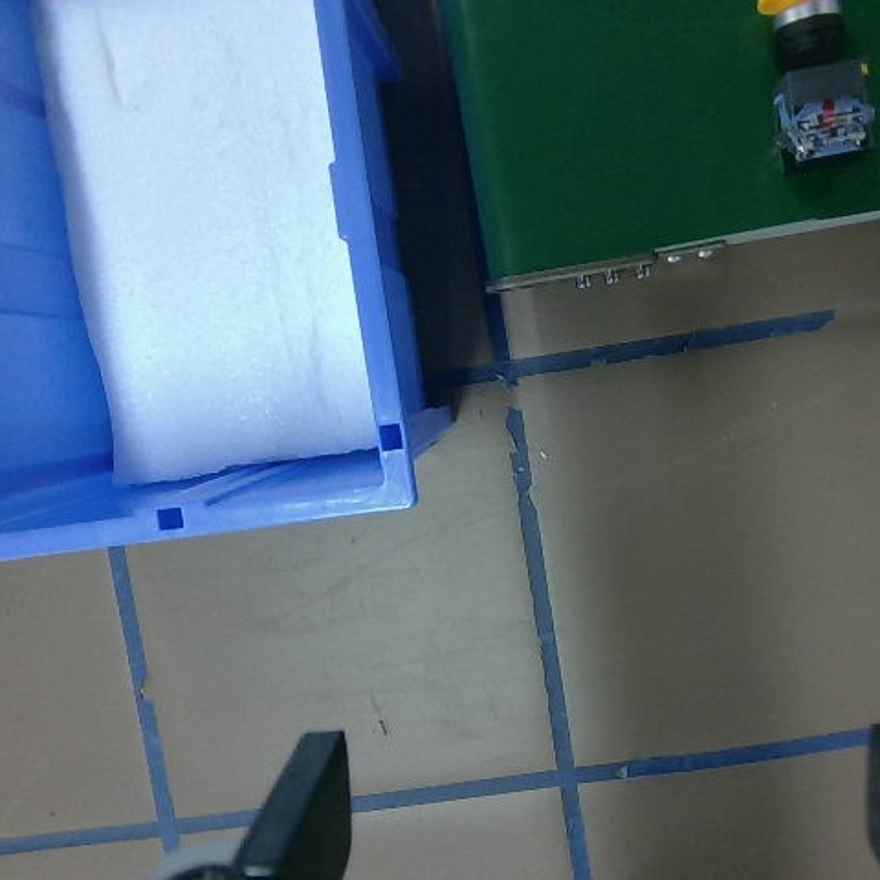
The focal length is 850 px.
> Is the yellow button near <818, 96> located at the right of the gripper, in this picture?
Yep
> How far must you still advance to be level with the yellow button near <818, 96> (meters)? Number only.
0.233
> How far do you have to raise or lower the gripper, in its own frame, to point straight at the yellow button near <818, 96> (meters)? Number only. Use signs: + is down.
-0.184
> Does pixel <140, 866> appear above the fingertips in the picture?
Nope
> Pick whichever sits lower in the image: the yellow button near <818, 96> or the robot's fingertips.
The robot's fingertips
